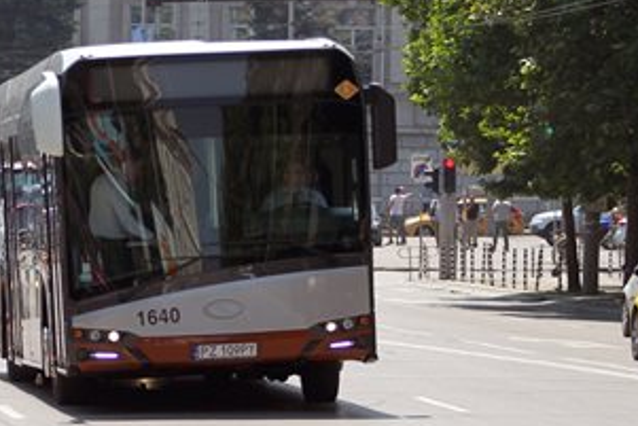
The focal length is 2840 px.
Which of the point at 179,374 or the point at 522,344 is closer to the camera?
the point at 179,374

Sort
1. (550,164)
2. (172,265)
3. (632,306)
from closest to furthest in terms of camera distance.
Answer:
(172,265) < (632,306) < (550,164)

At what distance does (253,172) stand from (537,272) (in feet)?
144

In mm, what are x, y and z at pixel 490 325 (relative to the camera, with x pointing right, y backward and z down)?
(2768, -46032, 1811)

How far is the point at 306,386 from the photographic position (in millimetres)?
23938

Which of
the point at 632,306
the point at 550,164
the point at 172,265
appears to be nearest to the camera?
the point at 172,265

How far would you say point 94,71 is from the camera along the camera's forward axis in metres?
22.6

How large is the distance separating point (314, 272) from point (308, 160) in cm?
91

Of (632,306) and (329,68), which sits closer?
(329,68)

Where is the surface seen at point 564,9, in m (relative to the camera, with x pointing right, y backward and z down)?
(4.56, -52.90, -3.78)

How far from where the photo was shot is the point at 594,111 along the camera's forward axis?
5240 cm

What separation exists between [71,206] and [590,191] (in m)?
34.2

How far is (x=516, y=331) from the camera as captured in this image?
43382mm

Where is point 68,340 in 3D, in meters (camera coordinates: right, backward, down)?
(-1.96, -22.29, 1.00)

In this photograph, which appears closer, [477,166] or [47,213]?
[47,213]

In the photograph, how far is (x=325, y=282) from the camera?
22.6 m

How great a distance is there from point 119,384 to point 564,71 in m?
27.8

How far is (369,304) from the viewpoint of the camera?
22708 millimetres

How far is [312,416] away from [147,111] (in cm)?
276

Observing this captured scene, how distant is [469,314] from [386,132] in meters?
29.2

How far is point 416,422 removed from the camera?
22020 mm

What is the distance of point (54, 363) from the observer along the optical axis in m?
23.2

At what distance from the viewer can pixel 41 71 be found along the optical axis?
23.6m
